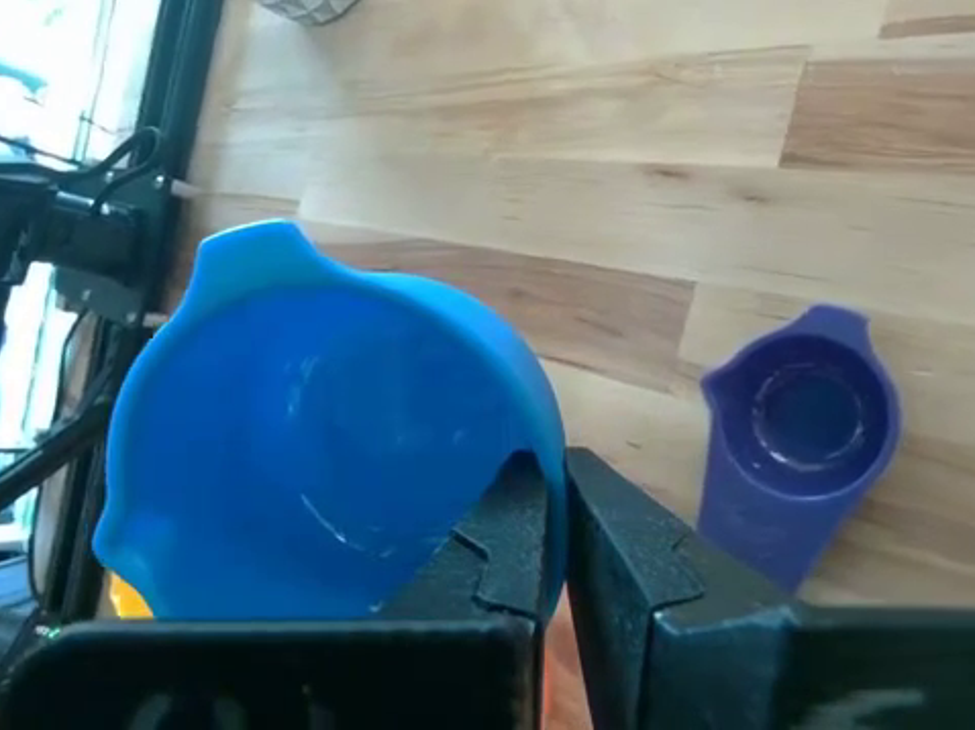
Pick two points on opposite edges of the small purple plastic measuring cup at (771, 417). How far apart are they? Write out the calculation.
Physical span ≈ 5.7 cm
Edges: (710, 372), (868, 488)
Span in the image = √((868 - 710)² + (488 - 372)²) = 196 px
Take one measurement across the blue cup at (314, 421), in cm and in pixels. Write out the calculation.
Physical span ≈ 7.2 cm
Edges: (113, 421), (559, 421)
Span in the image = 559 - 113 = 446 px
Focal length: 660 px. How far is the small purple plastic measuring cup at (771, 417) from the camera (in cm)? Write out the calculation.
Depth = focal length × physical span / span in the image = 660 × 5.7 / 196 = 19.2 cm
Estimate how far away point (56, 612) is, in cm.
56.8
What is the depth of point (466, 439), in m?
0.127
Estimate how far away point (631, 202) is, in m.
0.272
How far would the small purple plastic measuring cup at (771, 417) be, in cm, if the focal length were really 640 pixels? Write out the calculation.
Depth = focal length × physical span / span in the image = 640 × 5.7 / 196 = 18.6 cm
